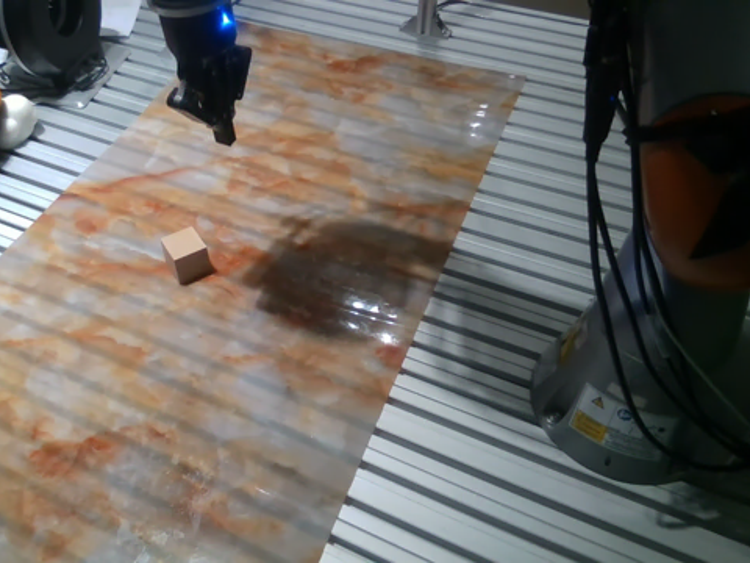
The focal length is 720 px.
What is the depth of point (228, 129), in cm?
83.3
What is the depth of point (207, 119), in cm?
77.9
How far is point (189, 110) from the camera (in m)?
0.75
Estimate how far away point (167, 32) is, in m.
0.72
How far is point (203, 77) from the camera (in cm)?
75.4
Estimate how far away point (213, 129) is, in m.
0.82
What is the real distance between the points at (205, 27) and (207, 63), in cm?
5.2
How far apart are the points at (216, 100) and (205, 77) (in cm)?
3.0
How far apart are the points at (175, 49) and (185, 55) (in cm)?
1.2
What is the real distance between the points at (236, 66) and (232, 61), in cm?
3.7
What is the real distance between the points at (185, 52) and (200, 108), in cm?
6.3
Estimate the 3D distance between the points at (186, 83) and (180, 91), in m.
0.01
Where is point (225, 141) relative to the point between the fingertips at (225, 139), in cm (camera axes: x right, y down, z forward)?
0.2, 0.4, -1.3
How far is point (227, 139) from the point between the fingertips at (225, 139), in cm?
1.7
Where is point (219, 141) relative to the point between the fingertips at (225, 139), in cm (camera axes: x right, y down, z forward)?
-0.5, 0.5, -1.8
